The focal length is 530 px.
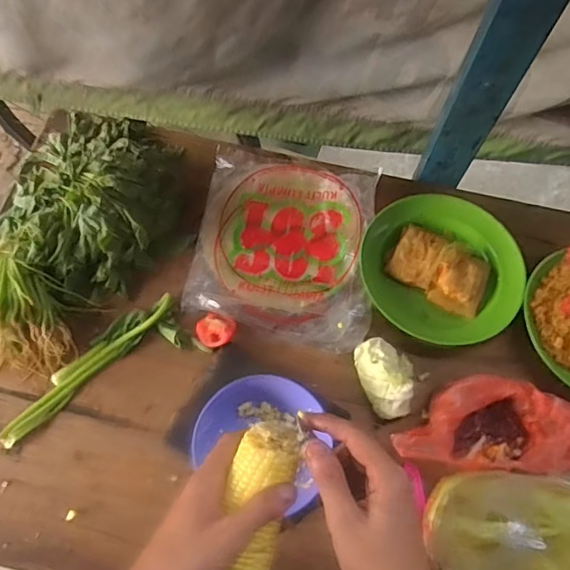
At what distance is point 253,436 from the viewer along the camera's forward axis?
0.404 metres

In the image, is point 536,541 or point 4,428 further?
point 4,428

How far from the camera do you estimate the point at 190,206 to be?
2.470 ft

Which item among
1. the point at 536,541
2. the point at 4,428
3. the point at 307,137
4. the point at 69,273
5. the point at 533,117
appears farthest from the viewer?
the point at 307,137

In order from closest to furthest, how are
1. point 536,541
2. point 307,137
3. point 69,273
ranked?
point 536,541 < point 69,273 < point 307,137

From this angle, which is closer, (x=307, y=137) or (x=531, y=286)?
(x=531, y=286)

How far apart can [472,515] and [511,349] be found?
0.290m

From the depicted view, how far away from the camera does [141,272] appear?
71.0cm

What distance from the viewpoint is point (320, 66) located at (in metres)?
0.975

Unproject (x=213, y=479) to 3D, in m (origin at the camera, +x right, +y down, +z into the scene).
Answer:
(-0.053, 0.144, 0.389)

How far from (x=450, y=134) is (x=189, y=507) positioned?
0.572 m

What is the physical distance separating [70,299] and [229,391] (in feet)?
0.821

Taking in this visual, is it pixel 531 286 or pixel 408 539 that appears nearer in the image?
pixel 408 539

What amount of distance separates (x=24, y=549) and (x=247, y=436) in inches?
13.45

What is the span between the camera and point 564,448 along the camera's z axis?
0.584m

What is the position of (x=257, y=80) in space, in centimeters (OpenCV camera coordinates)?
(-5.3, -39.7, 102.1)

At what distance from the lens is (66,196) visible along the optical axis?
2.186ft

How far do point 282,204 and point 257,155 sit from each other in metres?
0.094

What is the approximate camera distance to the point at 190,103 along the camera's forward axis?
42.00 inches

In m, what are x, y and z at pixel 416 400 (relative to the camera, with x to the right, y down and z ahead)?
(0.165, 0.145, 0.660)

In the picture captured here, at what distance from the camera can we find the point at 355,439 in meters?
0.376

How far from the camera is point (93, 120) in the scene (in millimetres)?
828

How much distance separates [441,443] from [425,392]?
0.082m
